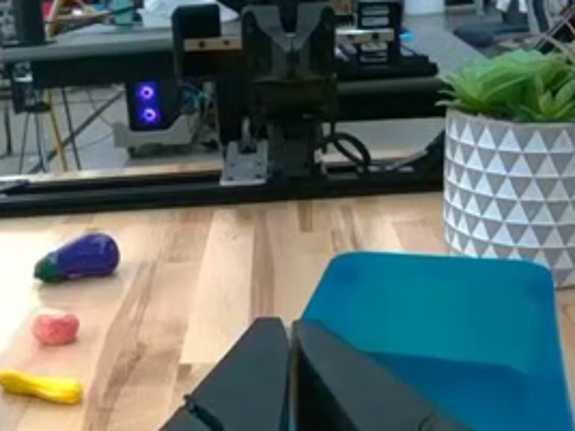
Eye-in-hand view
1. Can you tell how far pixel (104, 324) is from the camera? (Unit: centimeters) Answer in a sentence.
The depth is 52.9 cm.
2. So how far away from us is pixel (162, 322) in this picture? (Unit: centimeters) Answer in a sentence.
That's 52.9 cm.
3. Please report the distance between the lens and pixel (401, 223). (Unit: centimeters) Answer in a sentence.
I'd say 68.2 cm.
4. What is the distance between the camera and pixel (255, 309)? (Unit: centimeters) Answer in a sentence.
It's about 54.2 cm away.
5. Let me know the depth of pixel (375, 52). (Unit: centimeters) Answer in a sentence.
Pixel (375, 52) sits about 118.2 cm away.
6. In this picture, how far from the camera is pixel (141, 313)? (Unit: centimeters) Tell me briefly.
Looks like 54.5 cm.
7. What is the distance between the camera and pixel (390, 93)? (Unit: centimeters) Tell me briefly.
Depth: 106.7 cm.
